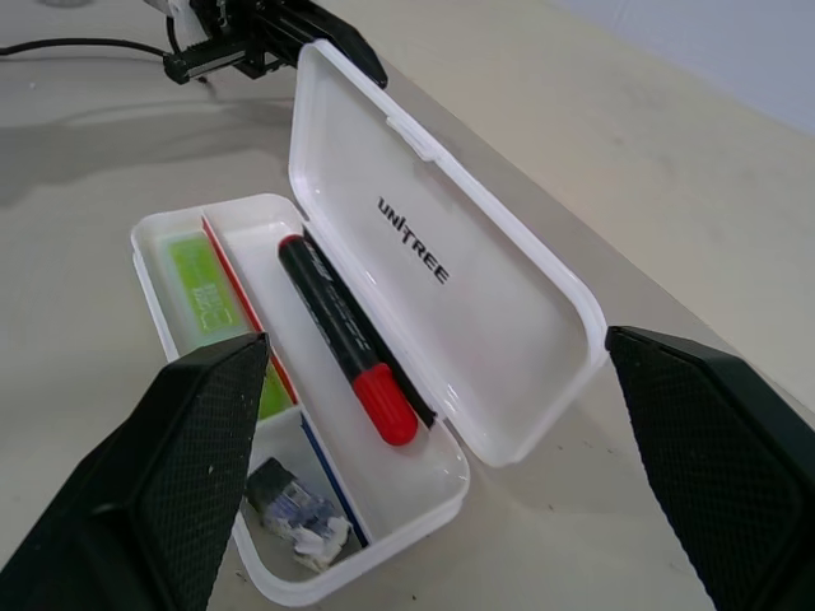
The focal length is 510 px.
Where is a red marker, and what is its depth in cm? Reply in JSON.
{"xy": [391, 414], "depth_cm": 20.6}
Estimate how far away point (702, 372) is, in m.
0.073
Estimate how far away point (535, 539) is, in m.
0.196
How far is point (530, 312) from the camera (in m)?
0.188
